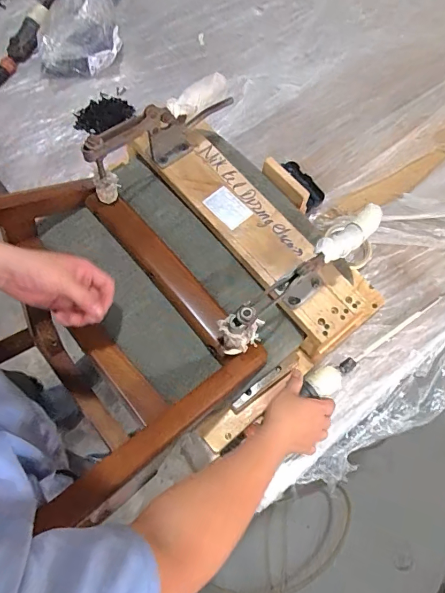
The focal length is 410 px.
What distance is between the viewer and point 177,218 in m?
0.688

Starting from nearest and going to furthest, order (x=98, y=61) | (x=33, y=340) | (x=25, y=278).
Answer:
(x=25, y=278) → (x=98, y=61) → (x=33, y=340)

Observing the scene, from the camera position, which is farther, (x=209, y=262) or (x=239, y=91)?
(x=239, y=91)

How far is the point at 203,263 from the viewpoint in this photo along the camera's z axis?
2.130 feet

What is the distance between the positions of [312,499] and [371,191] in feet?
3.023

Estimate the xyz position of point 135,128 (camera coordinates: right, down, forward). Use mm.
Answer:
(-127, -244, 592)

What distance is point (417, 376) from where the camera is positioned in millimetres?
730

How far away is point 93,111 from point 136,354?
1.804 feet

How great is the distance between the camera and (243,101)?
0.877 metres

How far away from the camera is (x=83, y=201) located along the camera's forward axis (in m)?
0.683

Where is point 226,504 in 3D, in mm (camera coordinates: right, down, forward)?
(4, 215, 424)

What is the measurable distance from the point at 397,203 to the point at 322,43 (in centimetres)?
42.2

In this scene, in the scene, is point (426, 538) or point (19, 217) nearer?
point (19, 217)

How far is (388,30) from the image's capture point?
0.986 meters

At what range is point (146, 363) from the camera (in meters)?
0.601

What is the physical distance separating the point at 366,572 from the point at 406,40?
1.513 meters

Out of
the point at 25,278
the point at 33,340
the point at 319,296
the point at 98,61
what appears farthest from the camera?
the point at 33,340

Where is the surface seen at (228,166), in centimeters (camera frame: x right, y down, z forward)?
(1.0, -22.1, 69.3)

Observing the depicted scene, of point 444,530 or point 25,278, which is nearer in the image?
point 25,278

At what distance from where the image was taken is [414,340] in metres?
0.701

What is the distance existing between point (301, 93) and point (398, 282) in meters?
0.473

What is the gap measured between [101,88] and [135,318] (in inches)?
21.53

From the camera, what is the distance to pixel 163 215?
69.3 cm
